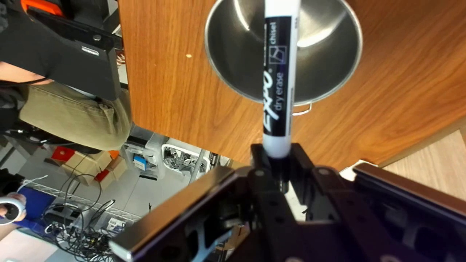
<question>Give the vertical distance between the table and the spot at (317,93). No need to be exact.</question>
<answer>2 in</answer>
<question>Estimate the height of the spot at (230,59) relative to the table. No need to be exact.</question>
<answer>2 in</answer>
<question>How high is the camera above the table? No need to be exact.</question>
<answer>8 in</answer>
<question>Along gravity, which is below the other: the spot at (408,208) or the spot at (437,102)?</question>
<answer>the spot at (437,102)</answer>
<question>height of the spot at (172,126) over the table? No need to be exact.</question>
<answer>0 in</answer>
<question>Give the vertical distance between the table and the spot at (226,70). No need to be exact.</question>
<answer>2 in</answer>
